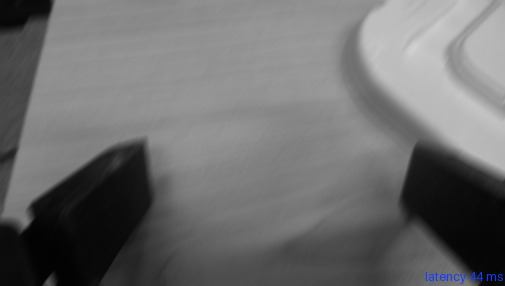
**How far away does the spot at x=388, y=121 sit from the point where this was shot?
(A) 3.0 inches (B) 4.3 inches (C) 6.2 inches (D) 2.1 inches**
(B)

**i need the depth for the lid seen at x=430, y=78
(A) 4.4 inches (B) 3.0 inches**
(A)

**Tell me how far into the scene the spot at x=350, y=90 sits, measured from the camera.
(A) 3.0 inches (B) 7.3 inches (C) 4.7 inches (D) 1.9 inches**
(C)

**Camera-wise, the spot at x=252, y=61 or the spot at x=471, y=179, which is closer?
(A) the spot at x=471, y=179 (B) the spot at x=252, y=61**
(A)

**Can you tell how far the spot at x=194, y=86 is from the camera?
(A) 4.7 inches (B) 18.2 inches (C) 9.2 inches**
(A)

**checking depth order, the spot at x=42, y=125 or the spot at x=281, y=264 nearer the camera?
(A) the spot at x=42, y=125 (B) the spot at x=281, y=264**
(B)

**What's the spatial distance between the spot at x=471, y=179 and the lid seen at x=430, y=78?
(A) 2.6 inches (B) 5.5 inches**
(A)

